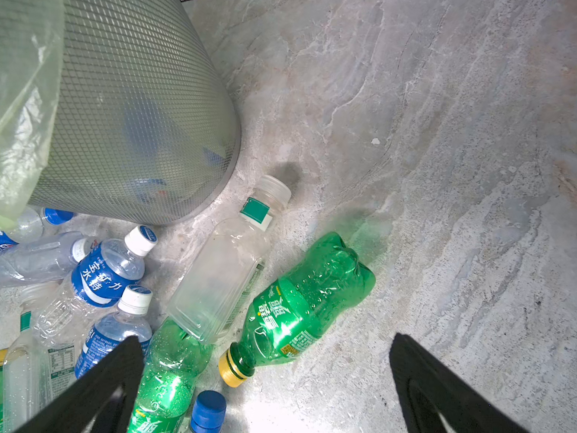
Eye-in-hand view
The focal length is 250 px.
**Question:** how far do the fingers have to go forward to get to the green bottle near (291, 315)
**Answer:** Approx. 8.5cm.

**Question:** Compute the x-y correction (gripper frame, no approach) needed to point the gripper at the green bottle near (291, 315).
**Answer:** 2.4cm to the right, then 8.1cm down.

